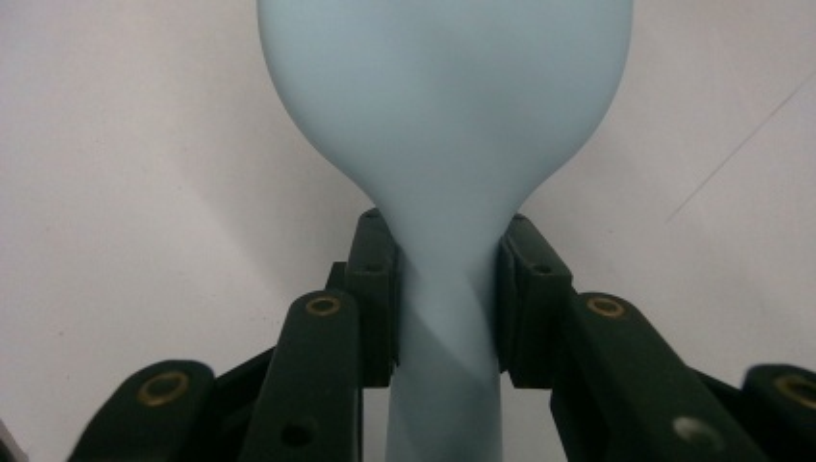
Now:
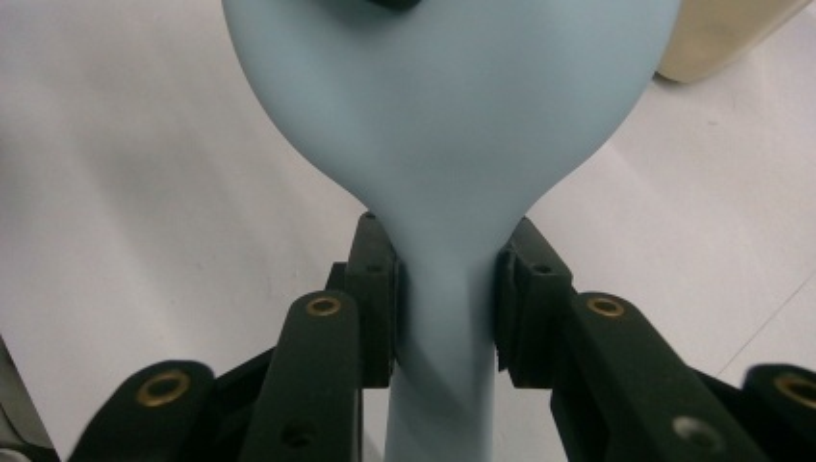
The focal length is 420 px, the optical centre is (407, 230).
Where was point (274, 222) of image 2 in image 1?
[158, 97]
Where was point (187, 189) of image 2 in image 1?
[59, 74]
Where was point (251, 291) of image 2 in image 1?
[138, 173]
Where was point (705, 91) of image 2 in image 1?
out of view
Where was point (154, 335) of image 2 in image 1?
[40, 229]
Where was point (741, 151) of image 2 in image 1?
out of view
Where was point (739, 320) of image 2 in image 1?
[711, 144]
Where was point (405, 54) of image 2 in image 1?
out of view
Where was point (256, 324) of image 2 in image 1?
[147, 205]
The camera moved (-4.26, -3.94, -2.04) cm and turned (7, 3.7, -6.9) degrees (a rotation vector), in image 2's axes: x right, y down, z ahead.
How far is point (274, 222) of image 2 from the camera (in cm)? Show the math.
Same point in image 1: (158, 97)
Lens distortion: small
Without the rotation = (158, 97) rotated by (-7, -3.7, 6.9) degrees = (145, 117)
Shift in x = 145 - 274 = -129 px
Pixels from centre = 145 - 407 = -262 px
Depth = (focal length * move right - pixels from centre * move ahead) / shift = (420 * (-4.26) - (-262) * (-2.04)) / (-129) = (-1789.2 - 534.48) / (-129) = -2323.68 / (-129) = 18.0 cm
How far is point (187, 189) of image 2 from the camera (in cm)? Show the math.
Same point in image 1: (59, 74)
Lens distortion: small
Without the rotation = (59, 74) rotated by (-7, -3.7, 6.9) degrees = (47, 81)
Shift in x = 47 - 187 = -140 px
Pixels from centre = 47 - 407 = -360 px
Depth = (focal length * move right - pixels from centre * move ahead) / shift = (420 * (-4.26) - (-360) * (-2.04)) / (-140) = (-1789.2 - 734.4) / (-140) = -2523.6 / (-140) = 18.0 cm
